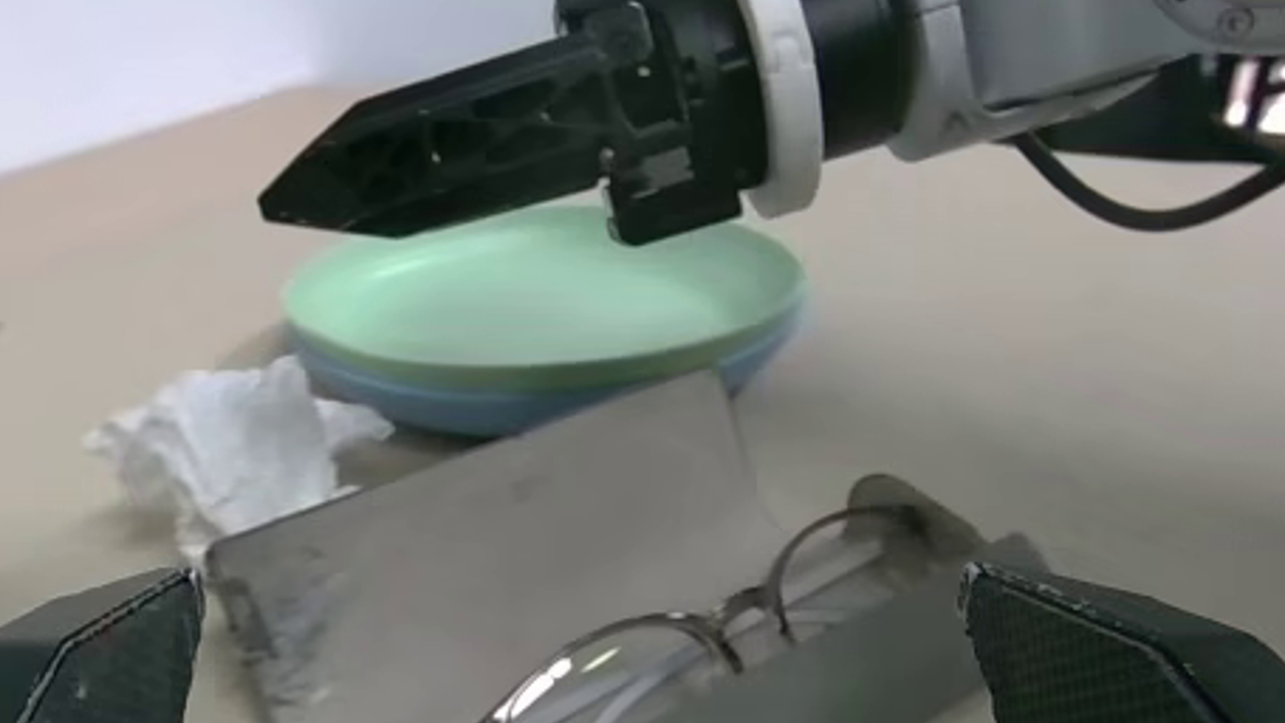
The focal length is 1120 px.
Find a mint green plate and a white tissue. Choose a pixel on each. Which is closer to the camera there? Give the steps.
Mint green plate: pixel (707, 286), depth ≈ 42.4 cm
White tissue: pixel (232, 450), depth ≈ 27.7 cm
Comparison: 27.7 < 42.4
Closer to the camera: white tissue
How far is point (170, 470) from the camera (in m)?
0.277
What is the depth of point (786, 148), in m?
0.237
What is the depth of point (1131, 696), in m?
0.076
